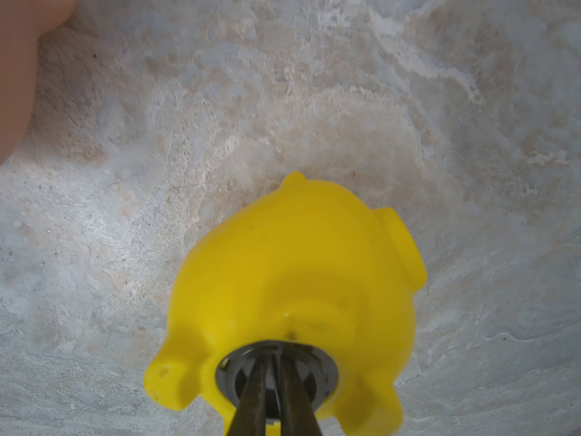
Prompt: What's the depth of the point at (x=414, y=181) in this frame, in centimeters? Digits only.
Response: 19.1

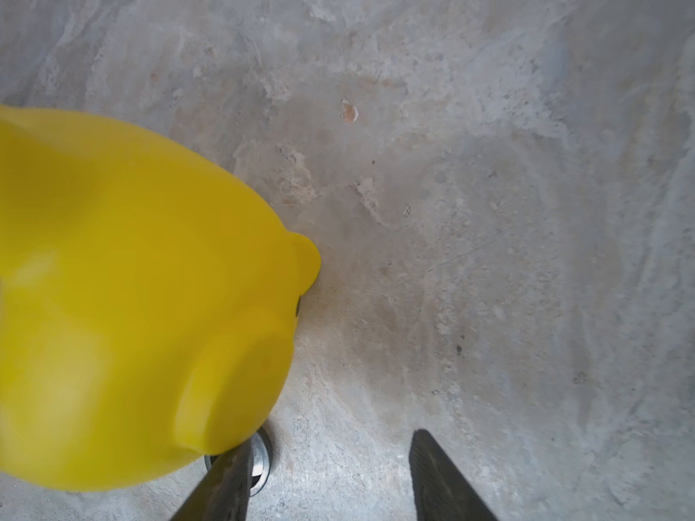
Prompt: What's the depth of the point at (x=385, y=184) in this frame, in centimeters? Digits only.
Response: 14.5

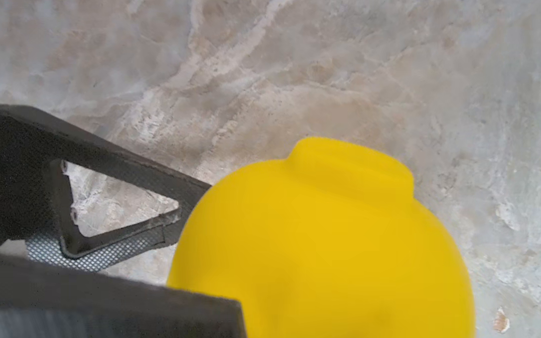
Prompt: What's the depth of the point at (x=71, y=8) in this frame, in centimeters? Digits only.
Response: 19.4

